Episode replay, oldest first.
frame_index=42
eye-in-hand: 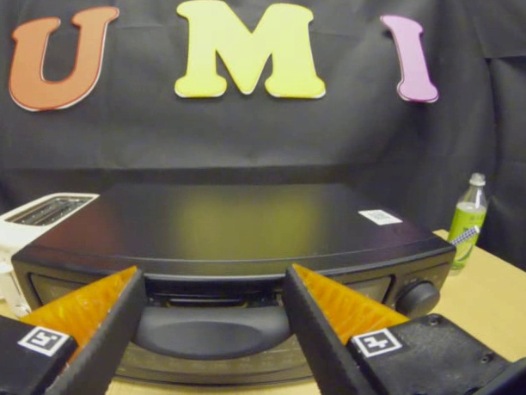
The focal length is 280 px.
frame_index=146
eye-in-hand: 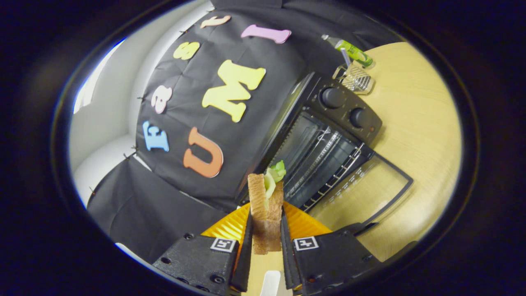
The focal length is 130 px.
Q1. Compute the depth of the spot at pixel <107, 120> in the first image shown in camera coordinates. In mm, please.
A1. around 519 mm

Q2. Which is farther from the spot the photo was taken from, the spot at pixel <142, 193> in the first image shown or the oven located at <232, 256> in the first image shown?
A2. the spot at pixel <142, 193> in the first image shown

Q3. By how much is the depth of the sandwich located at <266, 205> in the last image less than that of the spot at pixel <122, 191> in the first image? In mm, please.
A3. 178 mm

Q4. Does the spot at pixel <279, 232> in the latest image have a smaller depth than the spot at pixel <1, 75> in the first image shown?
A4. yes

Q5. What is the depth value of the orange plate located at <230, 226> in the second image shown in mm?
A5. around 88 mm

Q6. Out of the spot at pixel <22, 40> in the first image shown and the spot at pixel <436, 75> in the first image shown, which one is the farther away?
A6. the spot at pixel <436, 75> in the first image shown

